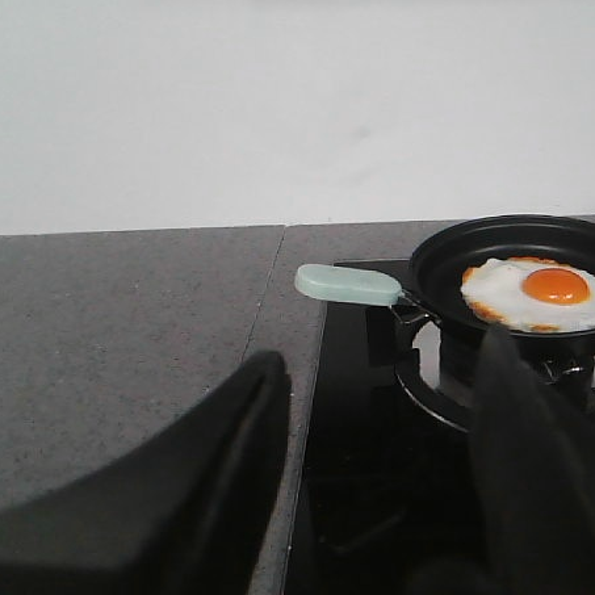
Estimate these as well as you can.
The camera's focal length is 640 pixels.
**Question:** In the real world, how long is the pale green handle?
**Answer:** 6.4 cm

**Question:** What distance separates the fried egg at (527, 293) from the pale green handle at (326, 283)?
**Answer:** 14.2 cm

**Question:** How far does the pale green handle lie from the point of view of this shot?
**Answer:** 36.7 cm

